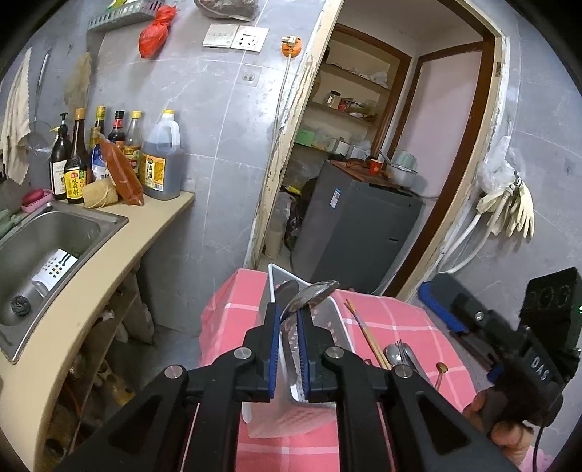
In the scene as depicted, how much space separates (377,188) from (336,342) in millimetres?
999

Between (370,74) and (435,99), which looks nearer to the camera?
(435,99)

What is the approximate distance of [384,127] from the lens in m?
1.541

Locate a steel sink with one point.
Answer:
(47,232)

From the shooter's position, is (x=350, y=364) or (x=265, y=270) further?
(x=265, y=270)

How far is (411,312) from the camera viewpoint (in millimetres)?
427

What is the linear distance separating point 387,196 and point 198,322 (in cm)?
110.8

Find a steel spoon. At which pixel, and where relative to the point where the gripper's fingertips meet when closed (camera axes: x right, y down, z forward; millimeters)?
[313, 292], offset (15, -12, -7)

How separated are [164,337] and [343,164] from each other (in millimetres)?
1346

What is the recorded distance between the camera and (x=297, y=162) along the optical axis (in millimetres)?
1805

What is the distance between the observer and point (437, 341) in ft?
1.169

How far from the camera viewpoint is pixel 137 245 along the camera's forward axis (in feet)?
1.221

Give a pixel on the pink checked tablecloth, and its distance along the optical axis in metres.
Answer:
(236, 309), 0.338 metres

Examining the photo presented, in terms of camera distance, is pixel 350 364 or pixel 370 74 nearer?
pixel 350 364

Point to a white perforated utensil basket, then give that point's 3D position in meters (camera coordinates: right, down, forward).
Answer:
(335, 323), at (0.041, 0.061, 0.185)

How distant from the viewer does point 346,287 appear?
1347mm

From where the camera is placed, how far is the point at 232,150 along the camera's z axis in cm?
57.5

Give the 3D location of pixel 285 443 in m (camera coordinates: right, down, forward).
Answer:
(-0.002, 0.218, 0.187)

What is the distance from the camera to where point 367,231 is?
113.4 centimetres

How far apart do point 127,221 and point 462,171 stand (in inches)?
44.19

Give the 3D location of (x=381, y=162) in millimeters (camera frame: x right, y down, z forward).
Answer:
(524, -504, 1099)
